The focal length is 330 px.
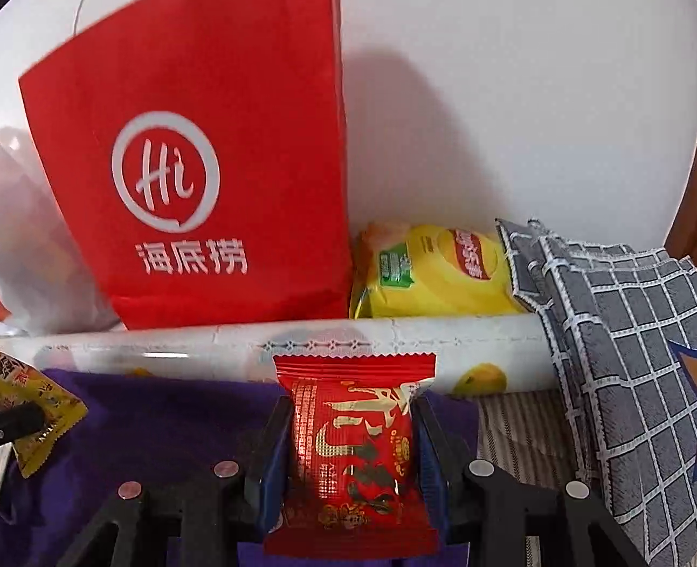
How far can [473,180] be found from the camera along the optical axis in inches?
12.01

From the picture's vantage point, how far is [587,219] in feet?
1.04

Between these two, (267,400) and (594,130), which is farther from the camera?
(594,130)

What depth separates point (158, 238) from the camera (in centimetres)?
20.7

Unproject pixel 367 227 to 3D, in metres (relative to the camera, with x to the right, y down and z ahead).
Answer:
(0.018, -0.053, 0.312)

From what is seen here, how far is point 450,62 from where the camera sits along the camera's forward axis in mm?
235

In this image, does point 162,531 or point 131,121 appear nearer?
point 162,531

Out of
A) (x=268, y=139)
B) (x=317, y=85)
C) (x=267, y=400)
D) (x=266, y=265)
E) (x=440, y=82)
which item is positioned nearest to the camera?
(x=317, y=85)

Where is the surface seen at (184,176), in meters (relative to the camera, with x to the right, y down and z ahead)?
(-0.098, -0.067, 0.176)

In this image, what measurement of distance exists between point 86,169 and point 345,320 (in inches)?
8.59

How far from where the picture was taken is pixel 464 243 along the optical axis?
292mm

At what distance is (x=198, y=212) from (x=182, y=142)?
4.8 centimetres

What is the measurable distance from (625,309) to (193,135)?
343 mm

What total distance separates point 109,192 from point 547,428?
362 mm

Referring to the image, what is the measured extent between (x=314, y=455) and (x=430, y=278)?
198 millimetres

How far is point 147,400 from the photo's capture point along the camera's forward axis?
0.660 ft

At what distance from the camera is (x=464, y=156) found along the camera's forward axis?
0.953 feet

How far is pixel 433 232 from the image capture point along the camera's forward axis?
0.30 meters

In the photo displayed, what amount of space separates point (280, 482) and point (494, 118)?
322 millimetres

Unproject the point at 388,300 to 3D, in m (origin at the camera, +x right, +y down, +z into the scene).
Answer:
(0.030, 0.012, 0.248)

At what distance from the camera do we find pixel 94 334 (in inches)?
8.59

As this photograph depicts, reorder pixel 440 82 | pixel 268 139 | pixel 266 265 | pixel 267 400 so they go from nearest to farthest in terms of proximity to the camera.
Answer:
pixel 268 139 < pixel 267 400 < pixel 266 265 < pixel 440 82
